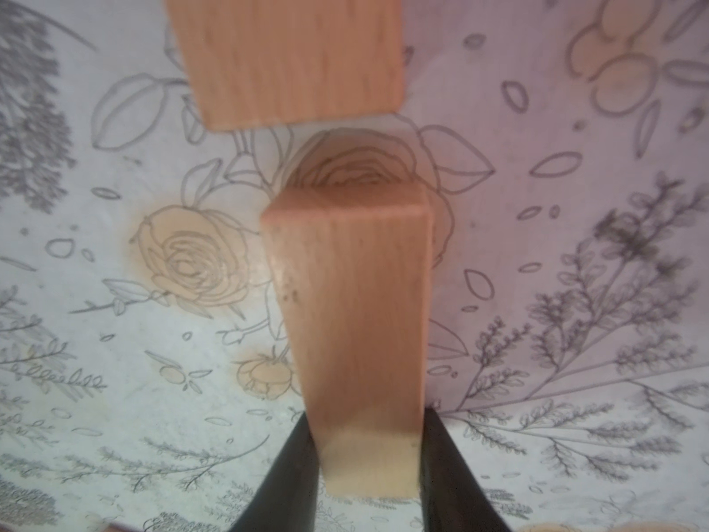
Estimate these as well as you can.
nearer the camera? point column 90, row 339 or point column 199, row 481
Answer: The nearer one is point column 90, row 339.
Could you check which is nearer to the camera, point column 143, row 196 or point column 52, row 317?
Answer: Should be point column 143, row 196.
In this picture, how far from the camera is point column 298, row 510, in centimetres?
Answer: Looks like 7.2 cm.
